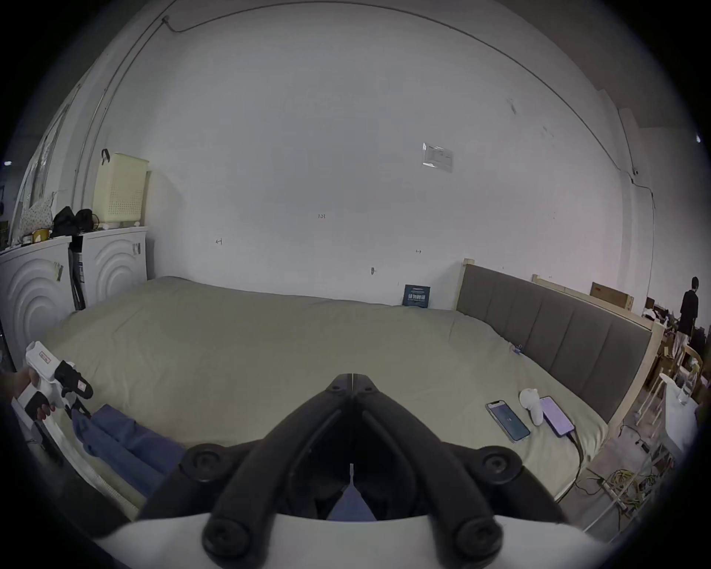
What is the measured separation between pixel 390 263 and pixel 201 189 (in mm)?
1309

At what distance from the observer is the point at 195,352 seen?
0.47m

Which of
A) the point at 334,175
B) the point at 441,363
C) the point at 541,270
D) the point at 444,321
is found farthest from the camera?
the point at 541,270

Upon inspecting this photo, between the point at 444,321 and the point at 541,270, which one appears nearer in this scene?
the point at 444,321

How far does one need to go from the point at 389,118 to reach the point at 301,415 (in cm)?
148.0

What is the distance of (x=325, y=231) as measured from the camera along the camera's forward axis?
1.18 m

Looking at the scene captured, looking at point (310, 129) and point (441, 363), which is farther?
point (310, 129)

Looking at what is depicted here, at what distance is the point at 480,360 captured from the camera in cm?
62.8

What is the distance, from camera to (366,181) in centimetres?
113.1

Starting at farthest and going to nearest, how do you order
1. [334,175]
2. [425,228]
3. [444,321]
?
[425,228] → [334,175] → [444,321]

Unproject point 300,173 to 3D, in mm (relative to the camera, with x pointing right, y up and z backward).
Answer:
(-320, 643, -1081)

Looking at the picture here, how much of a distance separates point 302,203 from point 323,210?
5.03 inches

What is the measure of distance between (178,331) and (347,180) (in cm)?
110.5

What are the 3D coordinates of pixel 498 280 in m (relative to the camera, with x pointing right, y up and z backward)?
(0.715, 0.024, -0.902)

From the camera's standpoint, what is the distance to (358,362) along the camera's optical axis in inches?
23.68

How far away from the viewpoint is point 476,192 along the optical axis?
1.20 m

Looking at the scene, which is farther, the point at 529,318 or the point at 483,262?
the point at 483,262

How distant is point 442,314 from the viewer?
1.11 m

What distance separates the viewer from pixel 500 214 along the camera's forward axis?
1.25 m

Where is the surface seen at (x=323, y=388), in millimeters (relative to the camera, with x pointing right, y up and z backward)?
(-78, -250, -470)

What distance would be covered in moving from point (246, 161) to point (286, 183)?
31.4 cm

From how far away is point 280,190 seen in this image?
1093 mm

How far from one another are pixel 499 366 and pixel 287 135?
60.79 inches
